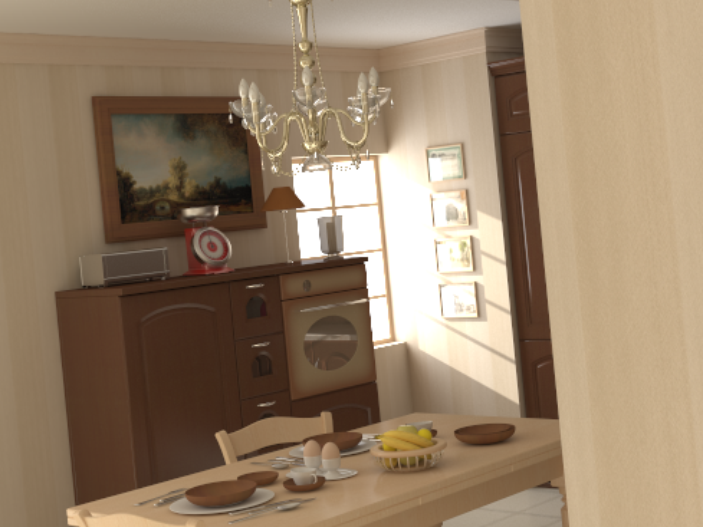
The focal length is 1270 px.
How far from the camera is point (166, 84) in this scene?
6265 millimetres

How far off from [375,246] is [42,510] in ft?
8.55

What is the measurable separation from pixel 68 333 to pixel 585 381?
4.36 metres

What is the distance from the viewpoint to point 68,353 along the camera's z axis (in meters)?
5.75

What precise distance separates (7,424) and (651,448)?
443 cm

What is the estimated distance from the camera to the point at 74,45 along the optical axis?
5.88 metres

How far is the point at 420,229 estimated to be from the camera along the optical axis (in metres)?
7.26

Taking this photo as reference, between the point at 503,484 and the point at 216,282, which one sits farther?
the point at 216,282

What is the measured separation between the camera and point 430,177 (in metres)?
7.16

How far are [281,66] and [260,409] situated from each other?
192cm

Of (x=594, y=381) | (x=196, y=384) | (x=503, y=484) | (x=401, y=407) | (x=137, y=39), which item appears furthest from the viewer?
(x=401, y=407)

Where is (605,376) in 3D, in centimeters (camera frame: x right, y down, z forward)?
(33, 15, 164)

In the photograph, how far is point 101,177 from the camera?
595 cm

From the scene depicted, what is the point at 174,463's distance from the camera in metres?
5.62

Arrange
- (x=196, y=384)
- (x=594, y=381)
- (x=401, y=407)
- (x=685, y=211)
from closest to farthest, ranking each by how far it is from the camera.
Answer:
1. (x=685, y=211)
2. (x=594, y=381)
3. (x=196, y=384)
4. (x=401, y=407)

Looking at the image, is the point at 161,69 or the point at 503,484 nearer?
the point at 503,484

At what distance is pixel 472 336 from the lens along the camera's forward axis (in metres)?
7.07

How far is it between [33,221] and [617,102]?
4.48 m

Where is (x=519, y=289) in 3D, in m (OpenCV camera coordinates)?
(0.91, 0.14, 6.85)

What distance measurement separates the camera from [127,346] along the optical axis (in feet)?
17.9

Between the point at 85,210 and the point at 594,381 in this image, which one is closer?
the point at 594,381

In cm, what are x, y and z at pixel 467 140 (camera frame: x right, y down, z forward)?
(64, -68, 695)

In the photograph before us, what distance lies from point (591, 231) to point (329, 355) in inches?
186
